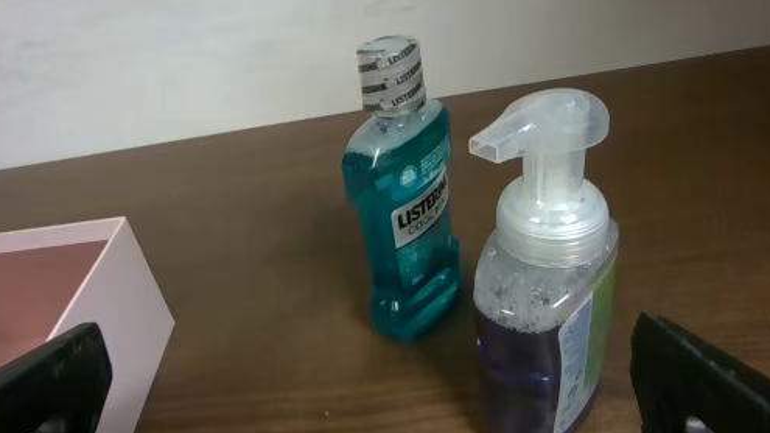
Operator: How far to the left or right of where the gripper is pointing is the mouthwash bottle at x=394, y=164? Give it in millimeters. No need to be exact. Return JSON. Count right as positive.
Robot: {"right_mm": 21}
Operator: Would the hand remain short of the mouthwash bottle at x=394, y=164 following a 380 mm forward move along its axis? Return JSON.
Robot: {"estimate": false}
